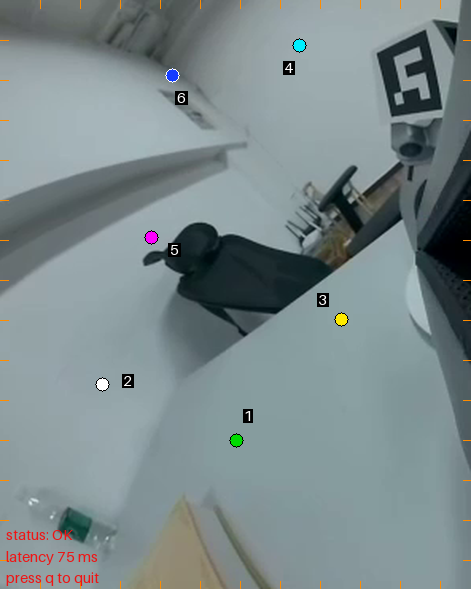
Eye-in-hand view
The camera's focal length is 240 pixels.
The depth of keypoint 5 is 105.6 cm.
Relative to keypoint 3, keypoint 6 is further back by 173.0 cm.
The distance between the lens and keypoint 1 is 32.9 cm.
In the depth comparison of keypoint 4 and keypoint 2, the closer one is keypoint 2.
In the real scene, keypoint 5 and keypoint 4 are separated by 242.2 cm, point to point.
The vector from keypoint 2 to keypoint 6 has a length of 288.9 cm.
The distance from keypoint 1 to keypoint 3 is 22.4 cm.
